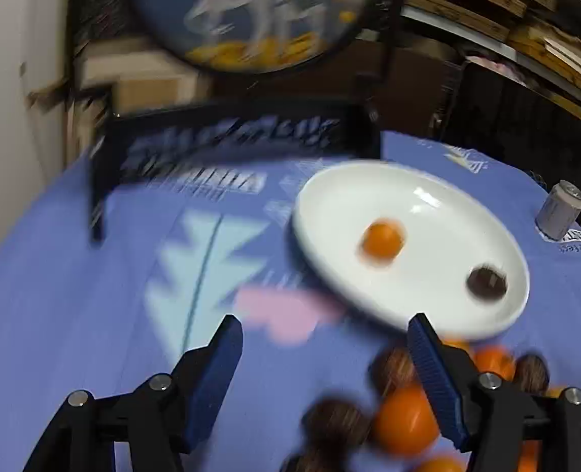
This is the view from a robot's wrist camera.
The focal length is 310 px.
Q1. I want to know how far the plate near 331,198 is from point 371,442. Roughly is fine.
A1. 243mm

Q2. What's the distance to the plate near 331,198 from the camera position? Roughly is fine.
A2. 334mm

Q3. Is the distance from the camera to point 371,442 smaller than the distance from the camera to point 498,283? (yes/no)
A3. Yes

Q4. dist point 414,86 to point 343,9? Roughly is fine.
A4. 824mm

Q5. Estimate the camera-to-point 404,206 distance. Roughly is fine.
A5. 361mm

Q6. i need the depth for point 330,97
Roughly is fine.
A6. 389mm

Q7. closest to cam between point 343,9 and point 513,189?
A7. Point 343,9

